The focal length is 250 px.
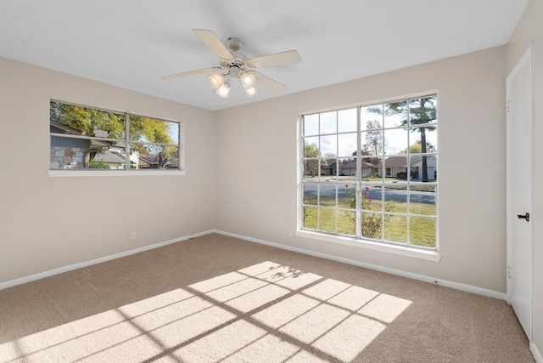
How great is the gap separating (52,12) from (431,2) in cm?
303

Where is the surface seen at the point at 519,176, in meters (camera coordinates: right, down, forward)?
(2.17, -0.04, 2.18)

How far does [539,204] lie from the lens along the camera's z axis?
172 centimetres

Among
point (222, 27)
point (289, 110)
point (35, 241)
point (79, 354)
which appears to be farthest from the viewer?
point (289, 110)

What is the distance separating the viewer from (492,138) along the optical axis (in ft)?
8.50

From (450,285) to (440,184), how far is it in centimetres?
114

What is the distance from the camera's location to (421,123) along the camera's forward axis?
3.11m

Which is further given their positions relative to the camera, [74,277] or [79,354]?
[74,277]

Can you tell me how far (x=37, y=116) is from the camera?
10.0ft

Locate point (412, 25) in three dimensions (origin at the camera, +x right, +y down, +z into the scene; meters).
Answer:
(1.25, -1.38, 2.21)

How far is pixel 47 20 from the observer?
2.16 meters

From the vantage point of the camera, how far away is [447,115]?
9.28 feet

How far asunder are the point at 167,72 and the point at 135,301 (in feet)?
8.95

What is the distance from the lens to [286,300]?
2580mm

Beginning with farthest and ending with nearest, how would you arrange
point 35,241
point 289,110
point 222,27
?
1. point 289,110
2. point 35,241
3. point 222,27

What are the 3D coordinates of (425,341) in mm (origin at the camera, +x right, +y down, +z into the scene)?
(1203, 1246, 1948)

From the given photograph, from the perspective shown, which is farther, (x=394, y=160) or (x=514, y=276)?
(x=394, y=160)

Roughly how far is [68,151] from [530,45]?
4.98 metres

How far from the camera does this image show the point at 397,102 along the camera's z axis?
3.28 meters

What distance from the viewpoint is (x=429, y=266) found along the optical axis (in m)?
2.96

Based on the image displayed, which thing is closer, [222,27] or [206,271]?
[222,27]

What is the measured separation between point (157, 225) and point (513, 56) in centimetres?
507

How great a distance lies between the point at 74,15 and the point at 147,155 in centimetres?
244
